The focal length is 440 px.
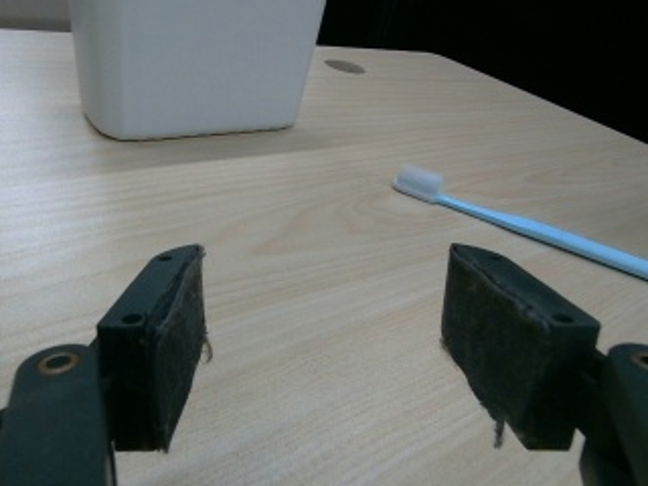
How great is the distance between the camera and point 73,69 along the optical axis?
12.64 inches

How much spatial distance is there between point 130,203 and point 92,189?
21 mm

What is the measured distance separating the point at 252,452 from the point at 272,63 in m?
0.230

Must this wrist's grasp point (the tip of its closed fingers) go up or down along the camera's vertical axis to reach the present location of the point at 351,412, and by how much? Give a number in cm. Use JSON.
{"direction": "down", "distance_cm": 4.8}

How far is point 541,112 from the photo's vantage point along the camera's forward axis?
54.6 cm

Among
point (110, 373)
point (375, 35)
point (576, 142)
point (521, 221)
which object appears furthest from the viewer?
point (375, 35)

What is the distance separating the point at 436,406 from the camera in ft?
0.514

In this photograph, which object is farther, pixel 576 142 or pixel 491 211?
pixel 576 142

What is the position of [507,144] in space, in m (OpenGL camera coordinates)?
(0.166, 0.090, -0.414)

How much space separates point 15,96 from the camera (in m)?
0.265

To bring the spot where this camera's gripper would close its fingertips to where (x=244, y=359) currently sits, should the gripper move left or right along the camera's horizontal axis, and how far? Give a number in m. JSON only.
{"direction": "left", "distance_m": 0.028}

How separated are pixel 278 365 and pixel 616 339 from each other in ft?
0.541

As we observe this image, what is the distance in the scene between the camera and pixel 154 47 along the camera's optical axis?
226 millimetres

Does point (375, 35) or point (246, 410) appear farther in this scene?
point (375, 35)

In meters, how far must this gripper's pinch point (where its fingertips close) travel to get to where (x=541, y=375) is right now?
0.055

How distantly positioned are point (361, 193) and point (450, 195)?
0.221ft

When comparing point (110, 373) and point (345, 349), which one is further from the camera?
point (345, 349)

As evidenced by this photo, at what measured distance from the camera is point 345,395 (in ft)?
0.490

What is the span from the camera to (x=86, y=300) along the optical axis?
0.499ft

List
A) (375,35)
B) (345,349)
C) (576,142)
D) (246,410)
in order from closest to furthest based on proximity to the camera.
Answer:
(246,410) < (345,349) < (576,142) < (375,35)

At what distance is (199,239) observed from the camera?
196 millimetres

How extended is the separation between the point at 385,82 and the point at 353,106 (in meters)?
0.120

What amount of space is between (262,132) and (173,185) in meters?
0.100

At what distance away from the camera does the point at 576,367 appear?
0.235 ft

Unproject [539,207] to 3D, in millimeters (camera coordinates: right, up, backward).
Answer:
(149, 25, -316)

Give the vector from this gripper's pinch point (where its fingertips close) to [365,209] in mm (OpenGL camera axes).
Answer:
(23, 27, -142)

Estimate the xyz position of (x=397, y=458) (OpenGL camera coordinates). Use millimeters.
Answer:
(22, -66, -136)
